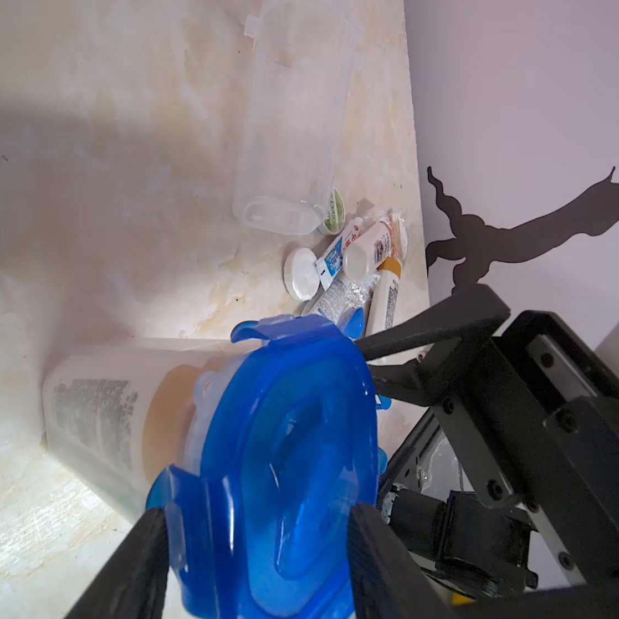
The gripper-frame move from the fingertips to the lid at (257, 517) is 0mm to the right, 2mm up and 1mm forward.
